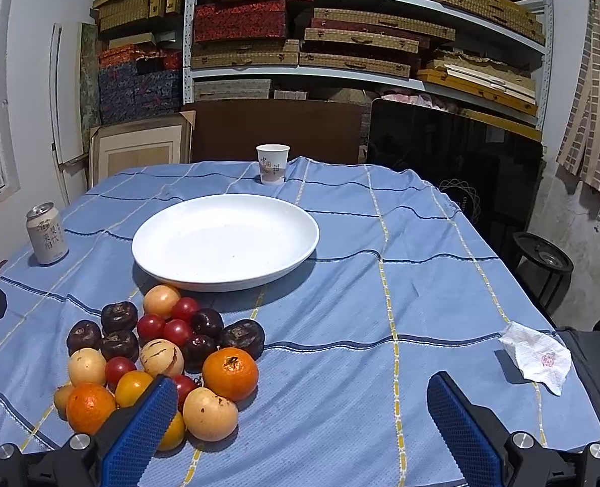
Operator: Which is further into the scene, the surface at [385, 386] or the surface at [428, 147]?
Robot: Of the surface at [385, 386] and the surface at [428, 147], the camera is farther from the surface at [428, 147].
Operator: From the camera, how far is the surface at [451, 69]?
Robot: The camera depth at the surface at [451, 69] is 1.21 m.
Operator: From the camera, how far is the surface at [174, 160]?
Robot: Seen from the camera, the surface at [174, 160] lies at a depth of 1.45 m.
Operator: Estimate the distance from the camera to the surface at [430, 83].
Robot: The distance between the lens and the surface at [430, 83] is 1.30 m.
